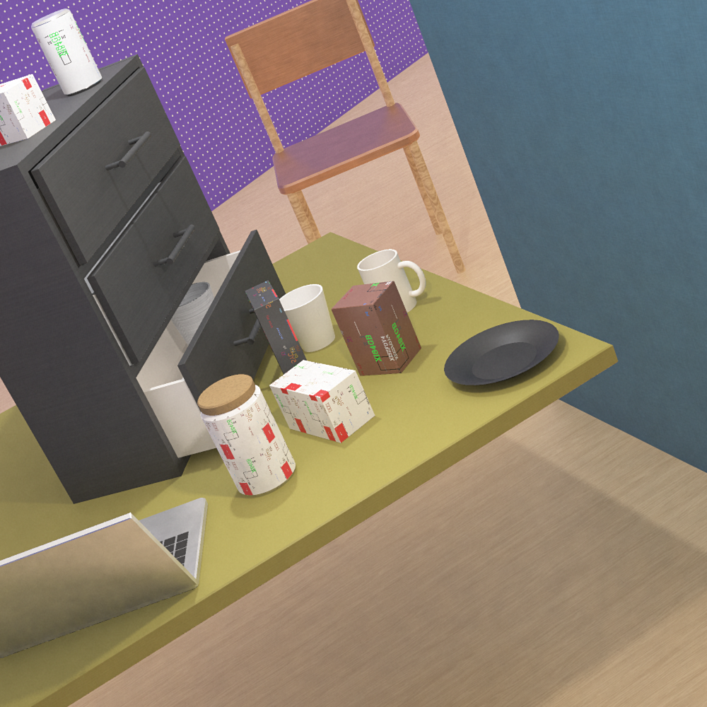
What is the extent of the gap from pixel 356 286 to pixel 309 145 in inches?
80.19

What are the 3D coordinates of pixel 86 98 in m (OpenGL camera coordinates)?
(-0.407, 0.388, -1.883)

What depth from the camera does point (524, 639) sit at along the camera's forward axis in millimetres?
2197

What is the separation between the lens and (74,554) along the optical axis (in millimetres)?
1431

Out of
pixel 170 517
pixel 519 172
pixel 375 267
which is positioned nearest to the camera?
pixel 170 517

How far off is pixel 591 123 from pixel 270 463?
884 millimetres

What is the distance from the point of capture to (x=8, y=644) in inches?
61.32

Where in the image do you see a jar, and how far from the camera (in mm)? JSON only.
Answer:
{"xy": [246, 435], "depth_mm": 1645}

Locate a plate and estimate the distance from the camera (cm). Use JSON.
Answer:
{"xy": [501, 352], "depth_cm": 178.0}

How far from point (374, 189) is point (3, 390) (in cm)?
156.7

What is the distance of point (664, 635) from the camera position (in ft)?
6.797

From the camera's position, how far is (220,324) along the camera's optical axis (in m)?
1.924

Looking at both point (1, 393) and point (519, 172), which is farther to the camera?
point (1, 393)

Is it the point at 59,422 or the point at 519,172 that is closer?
the point at 59,422

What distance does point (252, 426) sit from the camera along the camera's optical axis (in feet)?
5.400

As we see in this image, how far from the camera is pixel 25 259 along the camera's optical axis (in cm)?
169.2

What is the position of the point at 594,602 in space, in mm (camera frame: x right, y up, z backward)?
(432, -445, -2212)

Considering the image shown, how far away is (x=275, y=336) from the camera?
184.4 cm

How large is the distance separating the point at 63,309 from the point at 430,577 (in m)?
1.056
